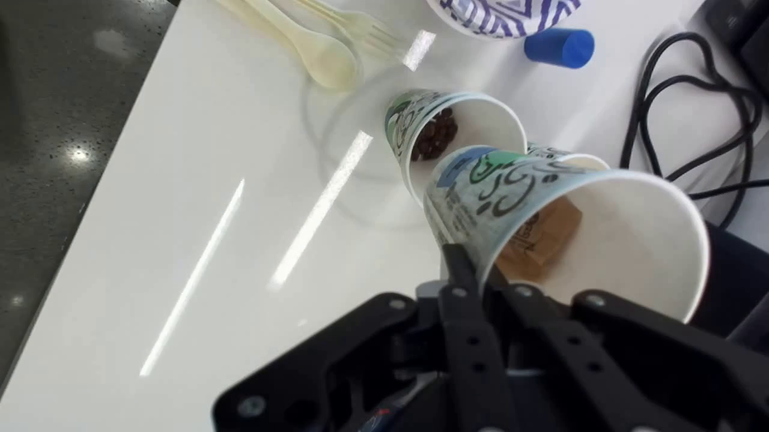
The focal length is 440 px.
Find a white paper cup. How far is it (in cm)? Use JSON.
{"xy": [516, 198], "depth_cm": 14.9}
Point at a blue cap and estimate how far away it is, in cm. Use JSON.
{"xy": [560, 48], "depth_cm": 34.9}
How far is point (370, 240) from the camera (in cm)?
44.5
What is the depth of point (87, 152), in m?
1.13
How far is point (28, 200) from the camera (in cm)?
115.0
